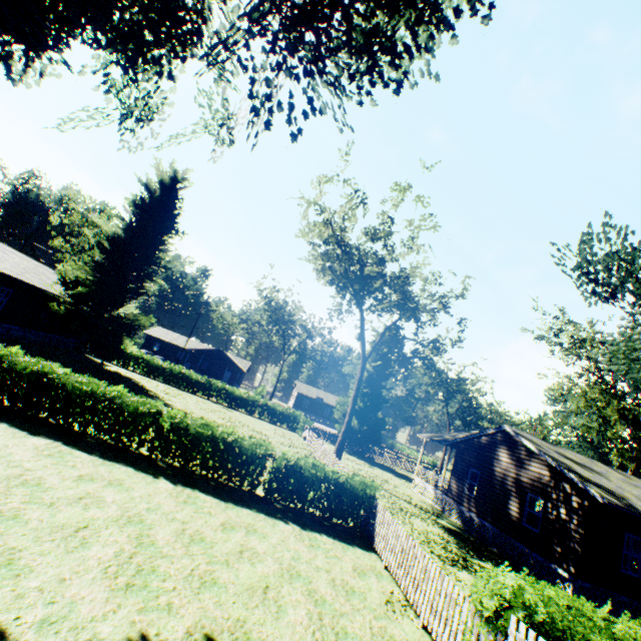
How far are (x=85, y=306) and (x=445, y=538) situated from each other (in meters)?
33.1

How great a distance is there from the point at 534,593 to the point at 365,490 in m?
6.23

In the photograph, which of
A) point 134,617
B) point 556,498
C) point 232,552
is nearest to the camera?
point 134,617

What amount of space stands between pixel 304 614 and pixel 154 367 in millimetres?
34037

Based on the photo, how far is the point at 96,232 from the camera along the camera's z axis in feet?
167

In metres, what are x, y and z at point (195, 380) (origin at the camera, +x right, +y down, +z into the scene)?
(-13.97, 6.68, 35.91)

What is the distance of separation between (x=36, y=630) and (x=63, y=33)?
47.8 ft

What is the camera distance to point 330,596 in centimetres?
748

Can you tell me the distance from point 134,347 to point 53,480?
2628 cm

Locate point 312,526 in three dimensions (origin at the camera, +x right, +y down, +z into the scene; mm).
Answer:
(-263, 7210, 11227)

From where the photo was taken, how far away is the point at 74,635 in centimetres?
434

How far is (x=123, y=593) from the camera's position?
5.33 metres

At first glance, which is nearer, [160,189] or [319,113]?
[319,113]

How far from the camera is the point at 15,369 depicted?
11.9 meters

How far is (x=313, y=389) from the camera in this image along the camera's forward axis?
74.7 m

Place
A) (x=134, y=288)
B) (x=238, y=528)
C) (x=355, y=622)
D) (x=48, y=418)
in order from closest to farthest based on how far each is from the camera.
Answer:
1. (x=355, y=622)
2. (x=238, y=528)
3. (x=48, y=418)
4. (x=134, y=288)

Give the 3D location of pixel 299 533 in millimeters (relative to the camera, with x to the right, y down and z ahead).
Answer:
(-657, 6807, 10250)

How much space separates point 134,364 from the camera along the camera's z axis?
1375 inches

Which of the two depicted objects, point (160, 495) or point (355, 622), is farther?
point (160, 495)

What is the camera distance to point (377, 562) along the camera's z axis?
10.3 meters

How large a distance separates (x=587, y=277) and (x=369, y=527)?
15234 millimetres

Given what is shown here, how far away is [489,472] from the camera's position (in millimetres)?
20062

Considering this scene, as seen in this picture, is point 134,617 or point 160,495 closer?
point 134,617
